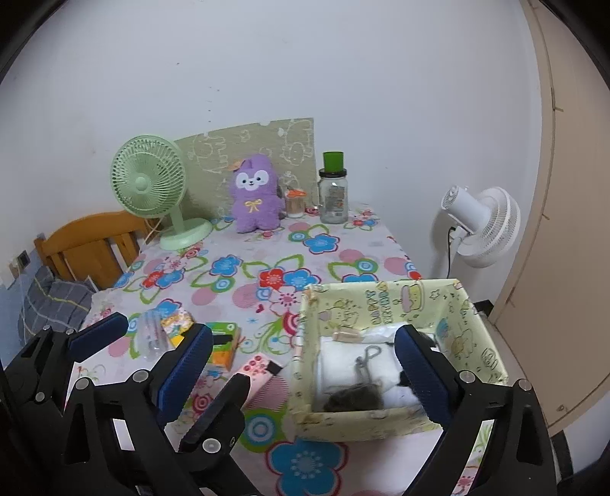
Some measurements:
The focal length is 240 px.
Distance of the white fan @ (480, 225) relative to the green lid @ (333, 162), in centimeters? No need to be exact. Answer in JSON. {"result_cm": 50}
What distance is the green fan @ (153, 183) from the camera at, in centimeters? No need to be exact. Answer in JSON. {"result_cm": 44}
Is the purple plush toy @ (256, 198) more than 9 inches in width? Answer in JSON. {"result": false}
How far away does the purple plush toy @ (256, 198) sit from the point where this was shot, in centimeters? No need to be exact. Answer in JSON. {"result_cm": 59}
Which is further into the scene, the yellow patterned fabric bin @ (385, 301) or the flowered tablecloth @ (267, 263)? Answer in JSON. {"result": "flowered tablecloth"}
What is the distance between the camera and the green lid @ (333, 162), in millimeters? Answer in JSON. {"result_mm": 538}
